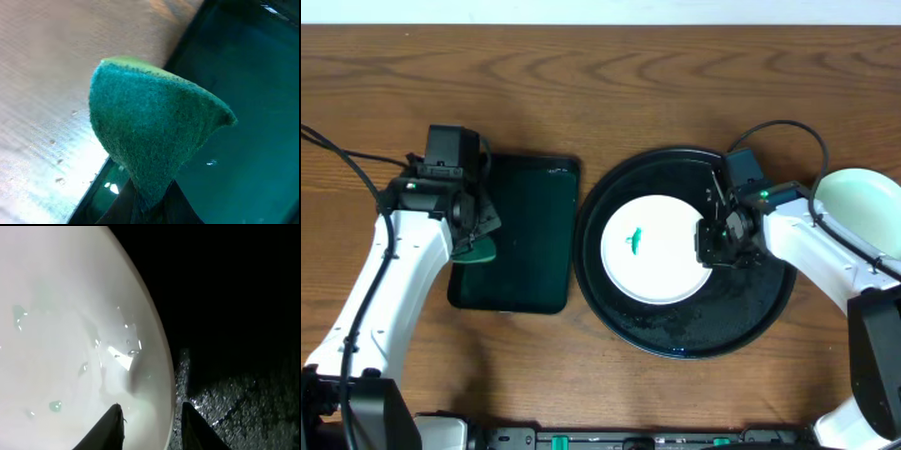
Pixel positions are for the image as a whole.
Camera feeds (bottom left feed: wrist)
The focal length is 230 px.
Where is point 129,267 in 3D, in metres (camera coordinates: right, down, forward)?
(-0.008, -0.027, 0.087)

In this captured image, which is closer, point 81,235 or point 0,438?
point 81,235

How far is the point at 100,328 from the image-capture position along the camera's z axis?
0.10m

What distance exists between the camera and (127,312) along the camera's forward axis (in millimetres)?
93

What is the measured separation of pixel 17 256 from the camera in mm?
95

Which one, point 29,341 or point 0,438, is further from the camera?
point 0,438

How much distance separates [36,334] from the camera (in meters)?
0.11

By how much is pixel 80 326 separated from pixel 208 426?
66 millimetres

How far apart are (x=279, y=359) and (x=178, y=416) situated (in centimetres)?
5.0

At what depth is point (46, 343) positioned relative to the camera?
108 millimetres

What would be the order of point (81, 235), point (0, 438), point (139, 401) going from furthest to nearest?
1. point (0, 438)
2. point (139, 401)
3. point (81, 235)

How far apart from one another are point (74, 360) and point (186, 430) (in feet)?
0.20

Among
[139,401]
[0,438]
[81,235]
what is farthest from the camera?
[0,438]

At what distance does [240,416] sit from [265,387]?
17 mm

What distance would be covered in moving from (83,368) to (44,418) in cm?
4.5

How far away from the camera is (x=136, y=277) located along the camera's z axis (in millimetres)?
88

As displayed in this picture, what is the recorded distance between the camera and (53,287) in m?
0.10

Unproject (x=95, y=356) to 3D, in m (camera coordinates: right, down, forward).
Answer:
(-0.025, 0.008, 0.105)

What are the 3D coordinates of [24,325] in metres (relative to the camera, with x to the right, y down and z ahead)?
(-0.060, -0.006, 0.108)

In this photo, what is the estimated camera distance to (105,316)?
0.10 metres

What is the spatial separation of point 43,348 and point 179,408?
0.233ft

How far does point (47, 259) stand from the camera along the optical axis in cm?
9.3
